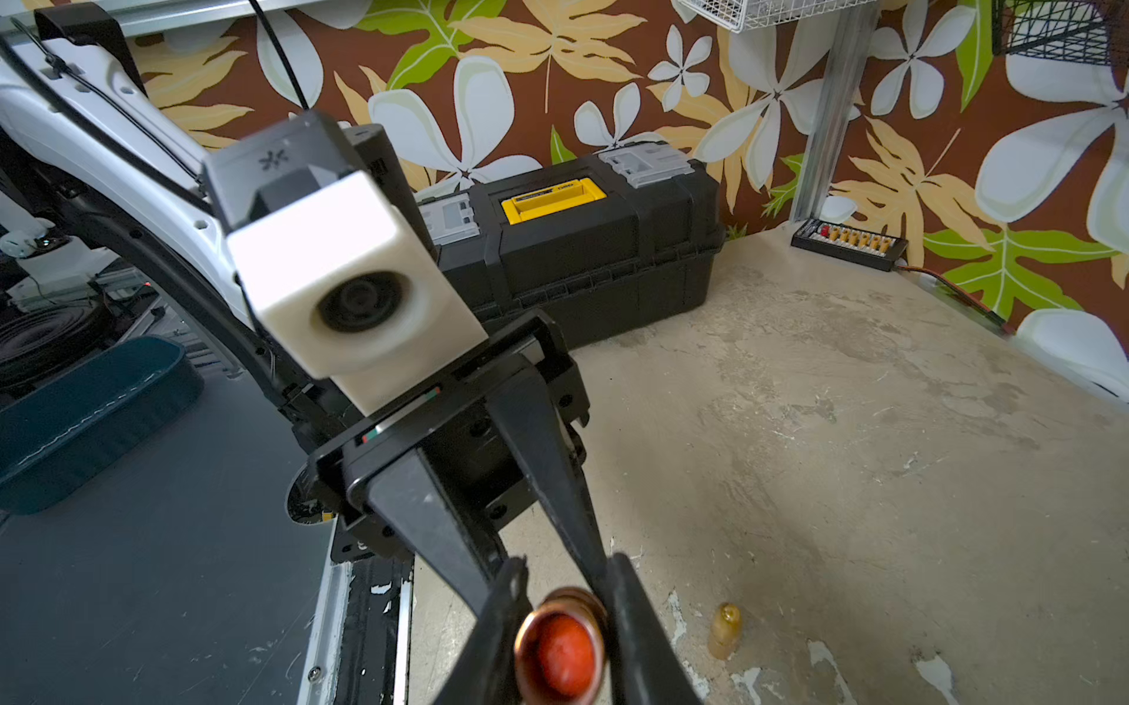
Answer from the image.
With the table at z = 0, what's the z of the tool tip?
approx. 10.9 in
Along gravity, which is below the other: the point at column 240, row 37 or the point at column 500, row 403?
the point at column 500, row 403
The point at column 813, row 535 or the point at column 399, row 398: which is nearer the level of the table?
the point at column 813, row 535
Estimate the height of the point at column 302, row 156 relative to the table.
approx. 14.0 in
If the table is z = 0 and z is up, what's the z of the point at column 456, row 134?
approx. 9.3 in
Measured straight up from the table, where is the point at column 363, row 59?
approx. 13.1 in
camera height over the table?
approx. 14.8 in
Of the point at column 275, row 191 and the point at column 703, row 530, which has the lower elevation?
the point at column 703, row 530
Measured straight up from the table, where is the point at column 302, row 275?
approx. 13.5 in
